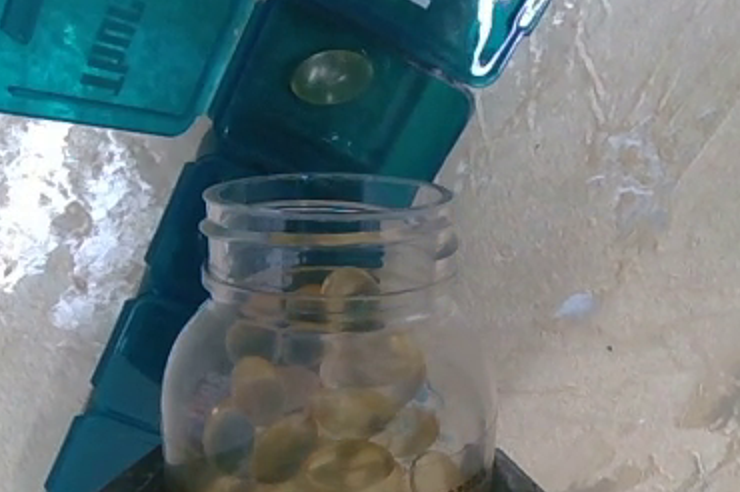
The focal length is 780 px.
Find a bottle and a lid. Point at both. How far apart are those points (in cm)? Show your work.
Bottle: pixel (331, 411), depth ≈ 10.4 cm
Lid: pixel (113, 21), depth ≈ 10.3 cm
Offset in the image plane ≈ 5.9 cm
Depth offset = 10.4 − 10.3 = 0.1 cm
Straight-line distance = √(offset in the image plane² + depth offset²) = √(5.9² + 0.1²) = 5.9 cm
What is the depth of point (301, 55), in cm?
12.5
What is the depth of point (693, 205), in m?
0.169
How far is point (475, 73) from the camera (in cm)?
12.7
